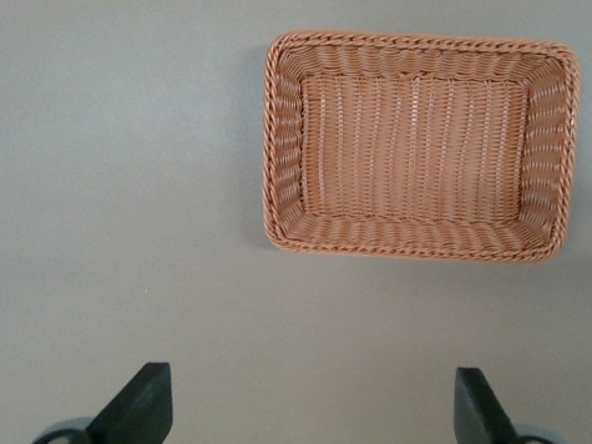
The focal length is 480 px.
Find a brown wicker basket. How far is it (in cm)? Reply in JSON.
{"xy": [413, 146], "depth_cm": 59.4}
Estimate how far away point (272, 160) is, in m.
0.542
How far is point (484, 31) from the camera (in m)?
0.576
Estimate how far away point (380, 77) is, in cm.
58.4
